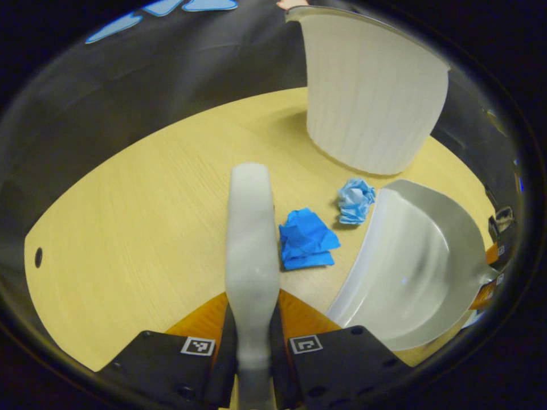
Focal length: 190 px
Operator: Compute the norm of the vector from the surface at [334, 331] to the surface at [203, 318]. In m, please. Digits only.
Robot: 0.079
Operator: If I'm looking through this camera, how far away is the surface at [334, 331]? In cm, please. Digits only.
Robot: 6.9
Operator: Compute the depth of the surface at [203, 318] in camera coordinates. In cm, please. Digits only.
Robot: 8.7
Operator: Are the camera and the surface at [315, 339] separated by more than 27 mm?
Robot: yes
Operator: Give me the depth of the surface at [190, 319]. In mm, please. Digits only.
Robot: 83
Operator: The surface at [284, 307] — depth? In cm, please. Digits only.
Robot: 10.8
